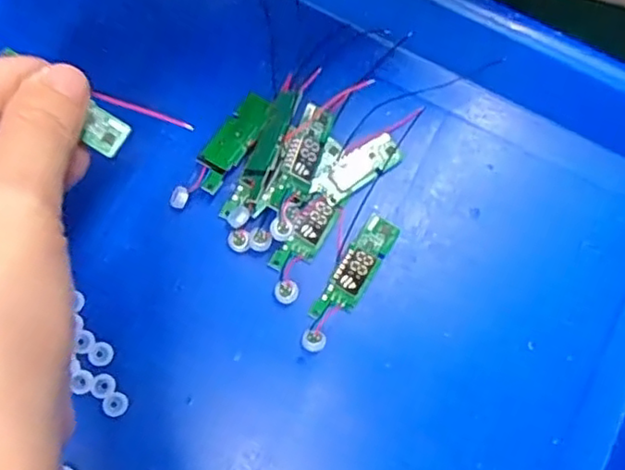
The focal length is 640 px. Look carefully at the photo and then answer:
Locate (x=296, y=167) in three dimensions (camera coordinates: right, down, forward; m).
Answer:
(-0.006, -0.023, 0.220)

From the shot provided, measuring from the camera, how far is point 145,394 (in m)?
0.216

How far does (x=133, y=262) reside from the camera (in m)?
0.224

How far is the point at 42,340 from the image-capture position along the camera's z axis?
135 millimetres

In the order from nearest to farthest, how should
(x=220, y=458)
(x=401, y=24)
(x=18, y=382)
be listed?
(x=18, y=382), (x=220, y=458), (x=401, y=24)

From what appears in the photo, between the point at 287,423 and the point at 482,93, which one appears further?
the point at 482,93

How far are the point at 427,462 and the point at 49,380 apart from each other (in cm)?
13.1

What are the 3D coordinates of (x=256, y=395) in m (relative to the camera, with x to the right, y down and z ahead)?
(-0.019, 0.055, 0.216)

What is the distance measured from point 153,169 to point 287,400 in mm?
94

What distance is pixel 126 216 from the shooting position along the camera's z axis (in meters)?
0.226

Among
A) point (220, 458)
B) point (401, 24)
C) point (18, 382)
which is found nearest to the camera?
point (18, 382)

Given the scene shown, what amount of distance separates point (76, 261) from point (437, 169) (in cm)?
13.4

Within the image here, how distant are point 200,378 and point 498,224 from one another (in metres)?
0.120

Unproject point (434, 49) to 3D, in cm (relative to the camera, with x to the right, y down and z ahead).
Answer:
(4.6, -7.0, 24.1)

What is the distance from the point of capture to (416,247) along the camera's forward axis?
0.230 m

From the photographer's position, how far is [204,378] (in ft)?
0.712

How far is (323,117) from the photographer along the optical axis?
0.230 metres

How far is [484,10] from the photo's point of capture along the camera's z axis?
0.739 ft

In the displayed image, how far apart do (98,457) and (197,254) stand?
7.5 centimetres

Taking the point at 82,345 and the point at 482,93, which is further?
the point at 482,93

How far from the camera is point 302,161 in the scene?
0.724ft

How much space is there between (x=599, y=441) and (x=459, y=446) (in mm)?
48
